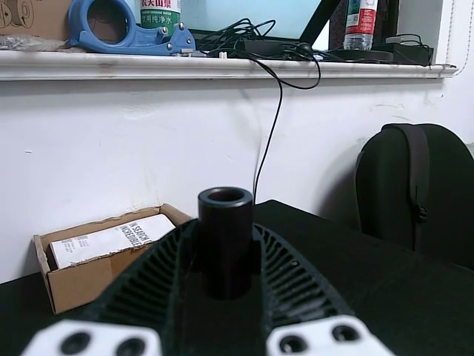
**What's the black sleeve's width (centimetres)?**
2.0

**The black sleeve is how far from the camera (centimetres)?**
11.5

**Give me a length estimate for the black sleeve. Give it in centimetres.**
4.1

